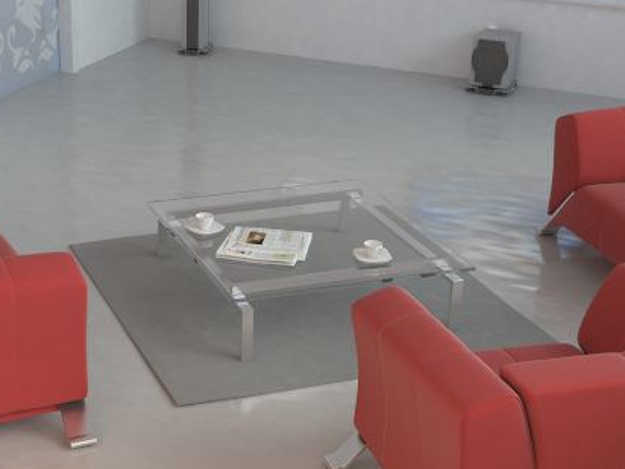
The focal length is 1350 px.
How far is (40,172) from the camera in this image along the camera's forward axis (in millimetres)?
7497

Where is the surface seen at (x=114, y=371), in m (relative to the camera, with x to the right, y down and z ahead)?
(-0.79, 0.55, 5.34)

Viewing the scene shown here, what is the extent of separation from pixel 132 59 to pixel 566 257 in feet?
14.1

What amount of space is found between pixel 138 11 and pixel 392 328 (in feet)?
21.2

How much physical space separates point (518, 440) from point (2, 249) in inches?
97.6

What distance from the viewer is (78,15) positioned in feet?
30.9

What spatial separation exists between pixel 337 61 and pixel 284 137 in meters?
1.88

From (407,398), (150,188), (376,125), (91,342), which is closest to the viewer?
(407,398)

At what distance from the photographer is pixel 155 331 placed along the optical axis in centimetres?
567

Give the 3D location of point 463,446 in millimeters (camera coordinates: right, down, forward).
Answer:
(424, 600, 3815)

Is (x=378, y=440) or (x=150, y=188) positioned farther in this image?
(x=150, y=188)

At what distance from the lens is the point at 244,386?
525cm

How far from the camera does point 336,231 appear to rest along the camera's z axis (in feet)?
19.8

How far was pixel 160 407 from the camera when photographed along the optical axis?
16.7 feet

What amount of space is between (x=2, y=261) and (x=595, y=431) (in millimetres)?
2045

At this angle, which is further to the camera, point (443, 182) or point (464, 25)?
point (464, 25)

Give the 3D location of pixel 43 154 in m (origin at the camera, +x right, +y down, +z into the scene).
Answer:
(-1.57, -0.47, 7.79)

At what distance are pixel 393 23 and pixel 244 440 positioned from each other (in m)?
5.39

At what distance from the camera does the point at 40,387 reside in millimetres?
4737

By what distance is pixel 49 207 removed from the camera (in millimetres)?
7000

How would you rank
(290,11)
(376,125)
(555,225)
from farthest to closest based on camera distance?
(290,11), (376,125), (555,225)

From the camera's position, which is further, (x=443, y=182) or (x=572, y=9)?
(x=572, y=9)

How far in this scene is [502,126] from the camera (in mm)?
8604
